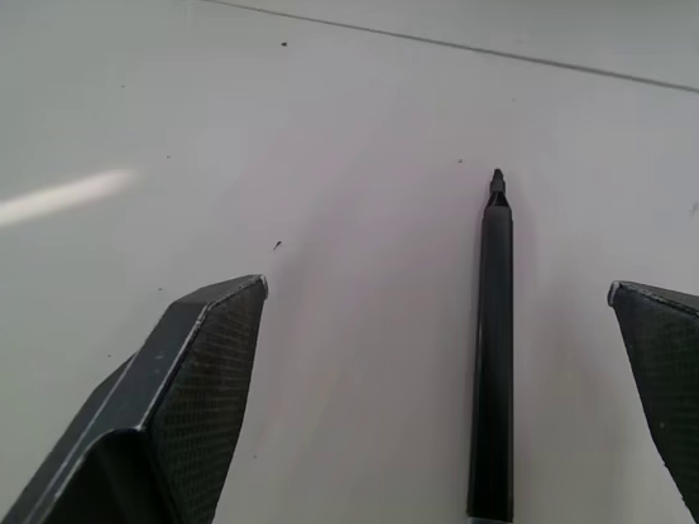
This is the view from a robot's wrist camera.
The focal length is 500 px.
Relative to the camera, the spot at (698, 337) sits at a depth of 2.8 inches.
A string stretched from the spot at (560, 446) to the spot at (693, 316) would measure 2.1 inches.
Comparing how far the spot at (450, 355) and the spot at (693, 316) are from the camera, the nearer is the spot at (693, 316).
